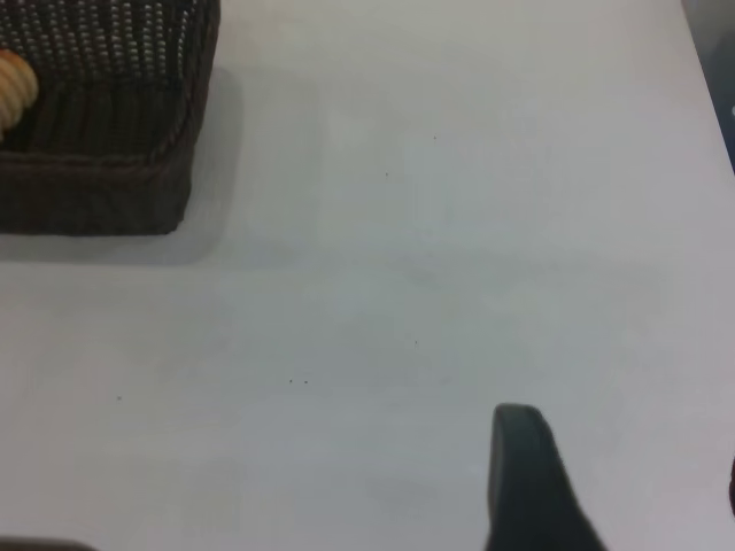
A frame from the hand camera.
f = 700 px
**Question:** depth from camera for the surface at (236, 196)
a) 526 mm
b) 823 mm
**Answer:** a)

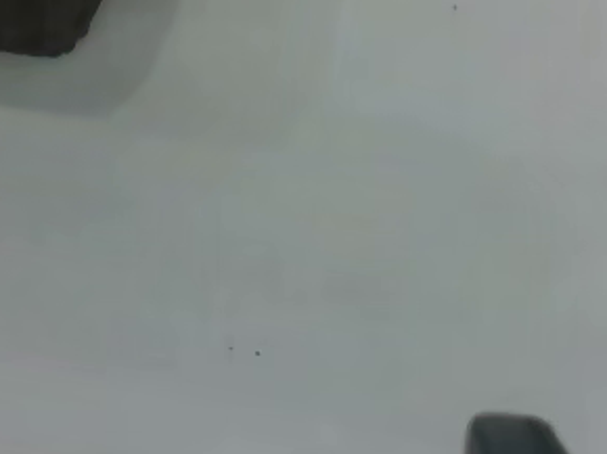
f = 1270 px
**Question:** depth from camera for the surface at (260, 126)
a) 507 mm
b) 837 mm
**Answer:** a)

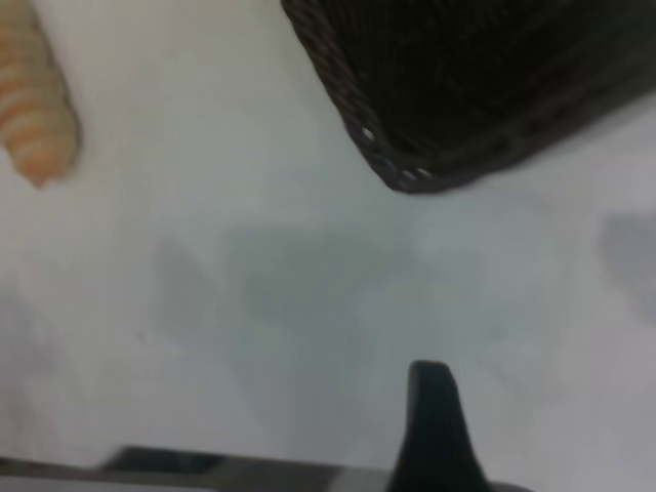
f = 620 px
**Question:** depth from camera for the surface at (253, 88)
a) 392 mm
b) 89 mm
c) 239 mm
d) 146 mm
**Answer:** a)

